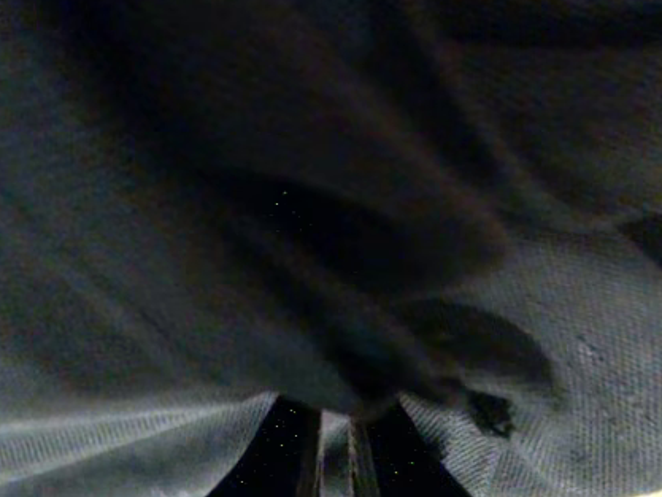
1. What left-right shift would put the TCP in line with the fabric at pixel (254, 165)?
Left by 0.010 metres.
2. Up-down offset from the TCP line to the fabric, per the wrist camera?
Up by 0.048 metres.
